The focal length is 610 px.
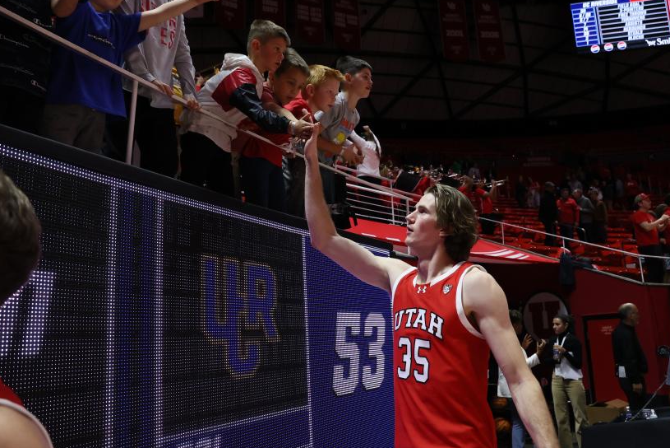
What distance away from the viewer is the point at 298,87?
14.5 ft

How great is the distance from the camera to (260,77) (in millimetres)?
3814

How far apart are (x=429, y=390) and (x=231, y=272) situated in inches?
47.9

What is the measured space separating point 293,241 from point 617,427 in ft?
16.7

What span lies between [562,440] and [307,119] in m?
6.19

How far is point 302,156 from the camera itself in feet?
14.8

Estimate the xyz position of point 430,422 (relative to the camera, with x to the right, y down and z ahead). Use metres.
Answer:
(0.39, 0.81, 2.47)

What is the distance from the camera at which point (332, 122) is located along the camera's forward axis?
5223 mm

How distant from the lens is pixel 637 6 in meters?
20.3

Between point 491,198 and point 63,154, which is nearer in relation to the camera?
point 63,154

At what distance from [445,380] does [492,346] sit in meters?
0.25

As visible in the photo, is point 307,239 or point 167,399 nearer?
point 167,399

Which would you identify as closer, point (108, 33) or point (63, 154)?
point (63, 154)

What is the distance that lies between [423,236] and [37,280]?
1.62 meters

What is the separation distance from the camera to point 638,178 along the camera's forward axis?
80.6 ft

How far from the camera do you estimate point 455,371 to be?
249cm

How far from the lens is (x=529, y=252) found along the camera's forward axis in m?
12.8

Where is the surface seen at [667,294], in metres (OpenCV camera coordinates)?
(6.80, 1.44, 12.41)

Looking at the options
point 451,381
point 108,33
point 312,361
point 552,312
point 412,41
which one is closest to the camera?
point 451,381

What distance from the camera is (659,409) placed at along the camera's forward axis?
9.52 meters

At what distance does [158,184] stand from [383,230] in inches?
279

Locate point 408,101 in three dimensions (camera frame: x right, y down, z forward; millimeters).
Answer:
(3079, -5075, 25438)

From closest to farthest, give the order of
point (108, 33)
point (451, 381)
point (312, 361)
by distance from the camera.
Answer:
point (451, 381) → point (108, 33) → point (312, 361)
